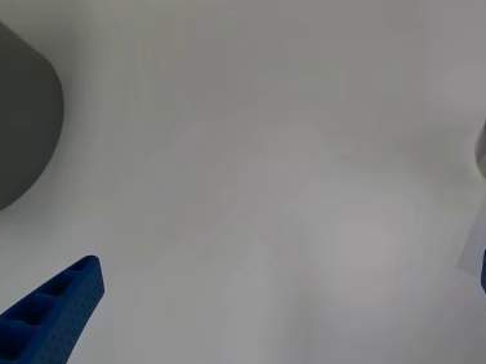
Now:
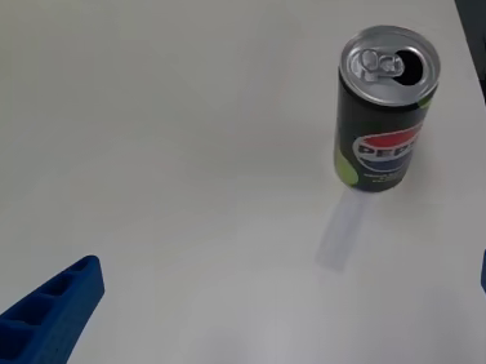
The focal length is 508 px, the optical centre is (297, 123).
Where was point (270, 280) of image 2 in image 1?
[411, 282]
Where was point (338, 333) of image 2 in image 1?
[480, 340]
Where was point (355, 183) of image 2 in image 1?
out of view
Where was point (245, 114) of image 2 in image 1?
[378, 99]
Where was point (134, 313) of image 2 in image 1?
[284, 305]
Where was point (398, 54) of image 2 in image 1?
out of view
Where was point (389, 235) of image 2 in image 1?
out of view
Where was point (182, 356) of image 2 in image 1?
[331, 349]
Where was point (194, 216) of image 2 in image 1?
[332, 212]
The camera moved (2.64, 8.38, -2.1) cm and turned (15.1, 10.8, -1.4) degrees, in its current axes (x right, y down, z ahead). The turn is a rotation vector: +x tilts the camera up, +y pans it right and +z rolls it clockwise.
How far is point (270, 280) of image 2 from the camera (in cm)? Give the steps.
In image 1: (411, 282)
Lens distortion: small
With the camera's turn undone = (411, 282) rotated by (-15.1, -10.8, 1.4) degrees = (315, 442)
Parallax in y = 442 − 280 = 162 px
Pixels from centre = 442 − 123 = 319 px
Depth = (focal length × move down − pixels from centre × move ahead) ÷ parallax = (508 × 8.38 − 319 × (-2.1)) ÷ 162 = (4257.04 − (-669.9)) ÷ 162 = 4926.94 ÷ 162 = 30.4 cm
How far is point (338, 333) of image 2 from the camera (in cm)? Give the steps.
In image 1: (480, 340)
Lens distortion: small
With the camera's turn undone = (480, 340) rotated by (-15.1, -10.8, 1.4) degrees = (390, 510)
Parallax in y = 510 − 333 = 177 px
Pixels from centre = 510 − 123 = 387 px
Depth = (focal length × move down − pixels from centre × move ahead) ÷ parallax = (508 × 8.38 − 387 × (-2.1)) ÷ 177 = (4257.04 − (-812.7)) ÷ 177 = 5069.74 ÷ 177 = 28.6 cm
